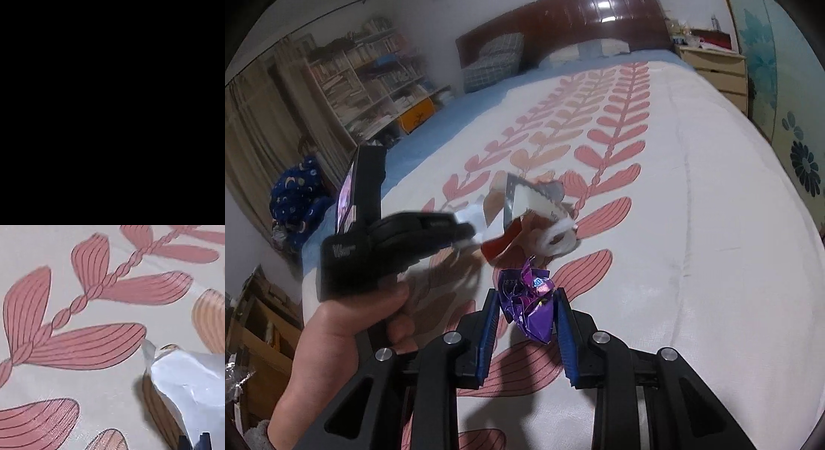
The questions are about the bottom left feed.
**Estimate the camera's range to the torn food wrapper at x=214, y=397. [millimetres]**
122

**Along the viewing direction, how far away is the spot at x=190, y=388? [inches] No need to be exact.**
5

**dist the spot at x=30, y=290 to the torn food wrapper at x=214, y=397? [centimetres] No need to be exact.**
15

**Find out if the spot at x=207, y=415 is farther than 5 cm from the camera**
Yes

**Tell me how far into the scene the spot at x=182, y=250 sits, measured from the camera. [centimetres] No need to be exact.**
25

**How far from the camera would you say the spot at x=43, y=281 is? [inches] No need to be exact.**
8

